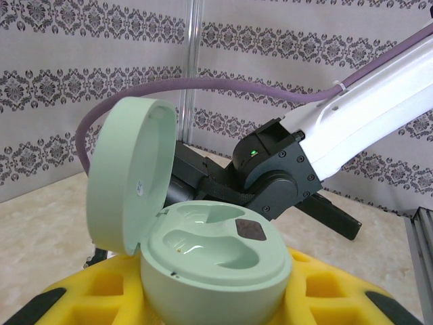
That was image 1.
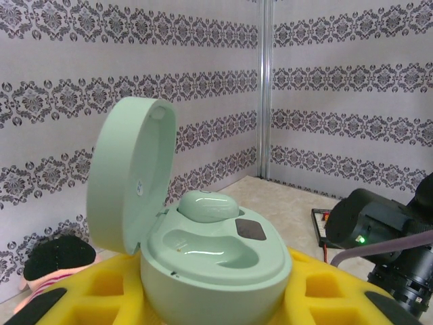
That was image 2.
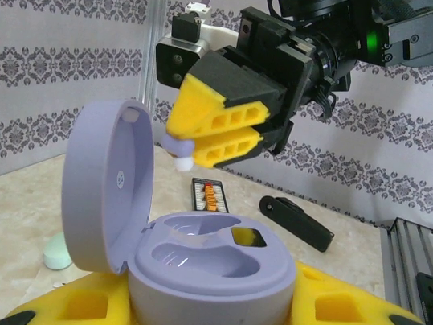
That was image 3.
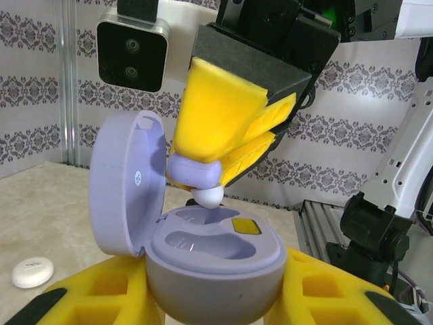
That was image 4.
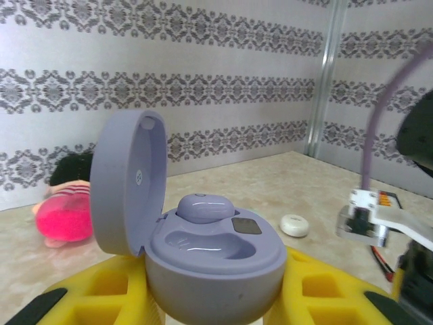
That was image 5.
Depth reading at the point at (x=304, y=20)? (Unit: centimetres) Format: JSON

{"result_cm": 74.8}

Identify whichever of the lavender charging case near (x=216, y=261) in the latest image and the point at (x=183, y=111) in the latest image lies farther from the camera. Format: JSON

{"result": "point at (x=183, y=111) in the latest image"}

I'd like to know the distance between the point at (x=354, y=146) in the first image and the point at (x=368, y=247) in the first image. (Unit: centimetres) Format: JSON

{"result_cm": 37.4}

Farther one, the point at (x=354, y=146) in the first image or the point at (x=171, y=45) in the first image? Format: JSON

{"result": "point at (x=171, y=45) in the first image"}

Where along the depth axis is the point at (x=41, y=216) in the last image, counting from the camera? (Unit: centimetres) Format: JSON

{"result_cm": 36.9}

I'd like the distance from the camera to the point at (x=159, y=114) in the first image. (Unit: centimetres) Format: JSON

{"result_cm": 8.4}

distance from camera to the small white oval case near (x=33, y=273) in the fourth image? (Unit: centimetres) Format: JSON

{"result_cm": 35.6}

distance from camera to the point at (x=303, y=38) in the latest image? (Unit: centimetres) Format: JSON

{"result_cm": 76.9}

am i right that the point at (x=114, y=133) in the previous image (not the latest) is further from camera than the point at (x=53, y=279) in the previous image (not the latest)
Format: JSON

{"result": false}

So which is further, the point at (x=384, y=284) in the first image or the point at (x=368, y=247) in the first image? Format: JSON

{"result": "point at (x=368, y=247) in the first image"}

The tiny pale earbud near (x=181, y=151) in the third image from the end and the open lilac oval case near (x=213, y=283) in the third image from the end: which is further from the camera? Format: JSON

{"result": "tiny pale earbud"}

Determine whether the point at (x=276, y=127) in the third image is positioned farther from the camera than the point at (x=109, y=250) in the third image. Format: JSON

{"result": true}

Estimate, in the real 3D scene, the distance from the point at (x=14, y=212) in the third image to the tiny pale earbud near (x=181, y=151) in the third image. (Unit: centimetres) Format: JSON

{"result_cm": 45.2}

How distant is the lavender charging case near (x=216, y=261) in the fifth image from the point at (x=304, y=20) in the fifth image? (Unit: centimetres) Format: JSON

{"result_cm": 85.2}

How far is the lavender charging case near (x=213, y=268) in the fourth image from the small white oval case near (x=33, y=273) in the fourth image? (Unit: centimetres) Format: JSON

{"result_cm": 40.2}

